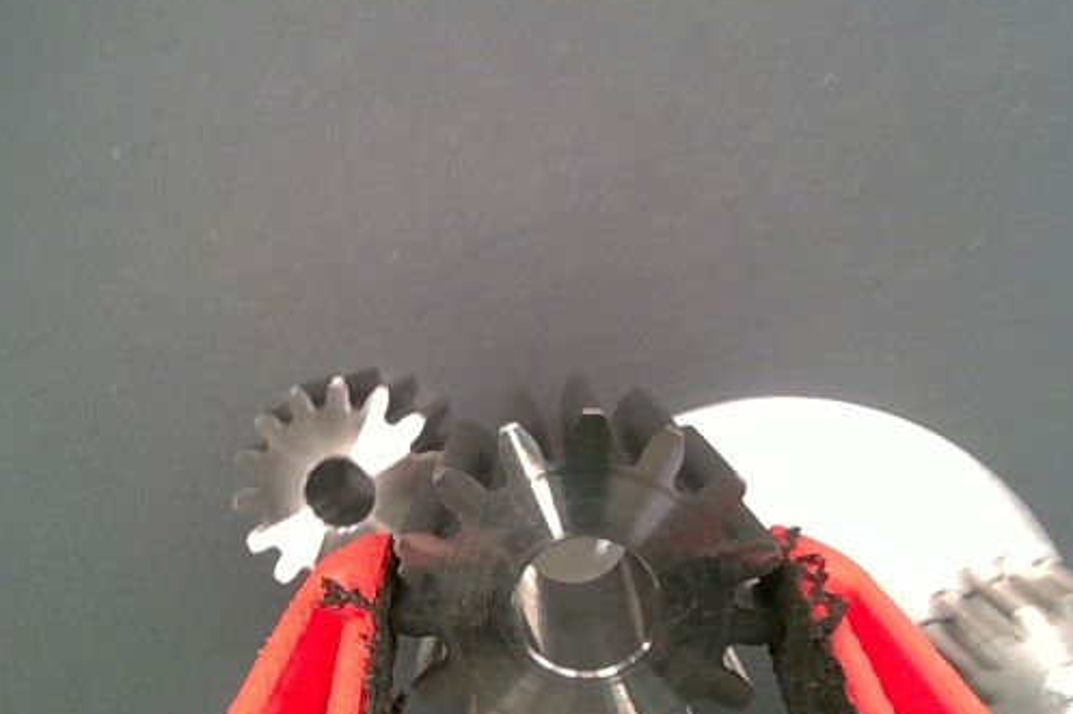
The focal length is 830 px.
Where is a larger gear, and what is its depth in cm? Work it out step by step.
Location: (618, 574)
Edge pixels: (403, 579), (736, 588)
Apparent size = sqrt((736 - 403)**2 + (588 - 579)**2) = 333 px
True size ~ 3.4 cm
Distance from the camera = focal length * true size / apparent size = 830 * 3.4 / 333 = 8.5 cm
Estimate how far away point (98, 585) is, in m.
0.22
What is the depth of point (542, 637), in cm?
8.6
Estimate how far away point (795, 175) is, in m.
0.20
